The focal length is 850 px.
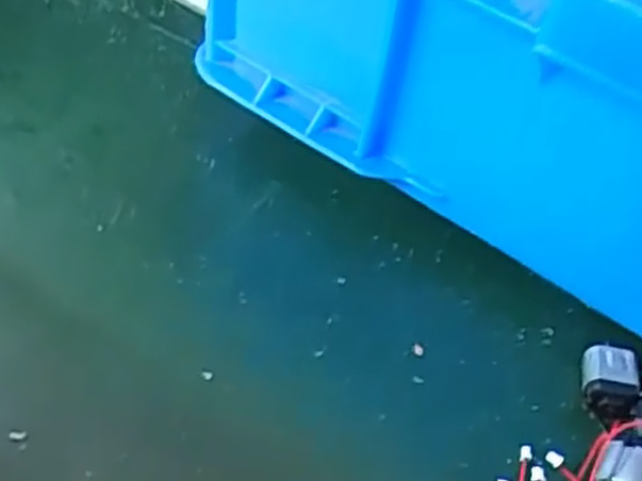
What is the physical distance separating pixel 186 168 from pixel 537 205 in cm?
15.5

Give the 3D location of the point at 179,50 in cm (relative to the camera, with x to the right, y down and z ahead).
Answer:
(-7.0, -9.4, 42.3)

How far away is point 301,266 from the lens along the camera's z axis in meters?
0.349

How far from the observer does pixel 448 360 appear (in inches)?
12.70

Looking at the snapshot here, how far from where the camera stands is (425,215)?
354 mm

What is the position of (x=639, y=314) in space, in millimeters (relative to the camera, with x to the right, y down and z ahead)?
(114, 27, 302)

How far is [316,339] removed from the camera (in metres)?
0.327

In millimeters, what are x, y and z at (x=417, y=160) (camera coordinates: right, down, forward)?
(38, -32, 335)

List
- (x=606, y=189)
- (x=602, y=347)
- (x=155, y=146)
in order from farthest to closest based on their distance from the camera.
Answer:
(x=155, y=146), (x=602, y=347), (x=606, y=189)

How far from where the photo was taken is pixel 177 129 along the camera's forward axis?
0.393 meters

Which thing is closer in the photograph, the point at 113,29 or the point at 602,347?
the point at 602,347

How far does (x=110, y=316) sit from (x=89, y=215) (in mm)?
51

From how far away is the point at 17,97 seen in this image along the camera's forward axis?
1.335ft

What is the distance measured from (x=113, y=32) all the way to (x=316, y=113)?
0.478ft

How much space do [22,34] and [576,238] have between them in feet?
0.979

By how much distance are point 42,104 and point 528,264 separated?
236mm

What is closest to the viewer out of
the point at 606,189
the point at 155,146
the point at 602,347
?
the point at 606,189

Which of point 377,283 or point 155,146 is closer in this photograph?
point 377,283

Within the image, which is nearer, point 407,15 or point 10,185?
point 407,15

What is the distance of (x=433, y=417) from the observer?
0.309 meters

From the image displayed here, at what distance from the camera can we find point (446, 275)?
1.139ft

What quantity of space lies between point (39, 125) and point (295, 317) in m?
0.157

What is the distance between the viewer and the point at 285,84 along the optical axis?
350 millimetres
